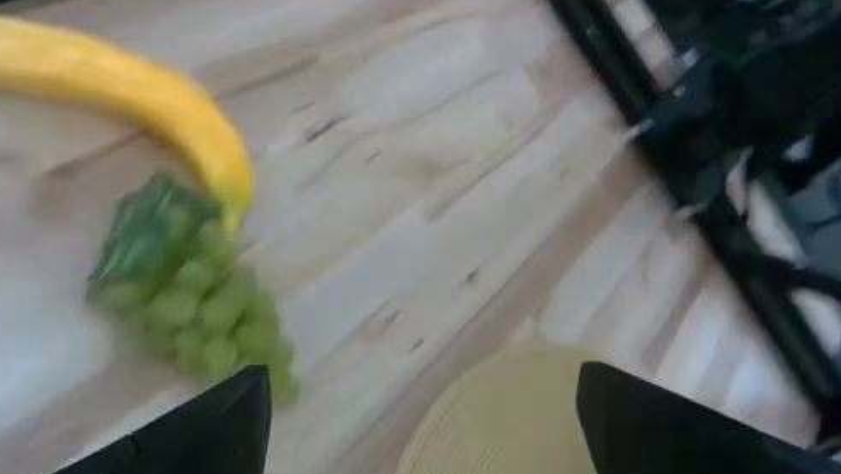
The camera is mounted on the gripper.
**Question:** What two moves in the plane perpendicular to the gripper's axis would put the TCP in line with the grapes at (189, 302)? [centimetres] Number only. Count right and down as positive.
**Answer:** -10.3, 4.3

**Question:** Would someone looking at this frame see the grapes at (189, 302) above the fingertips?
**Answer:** yes

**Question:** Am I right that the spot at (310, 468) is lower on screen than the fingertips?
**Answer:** yes

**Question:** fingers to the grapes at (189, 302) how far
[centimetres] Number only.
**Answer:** 19.6

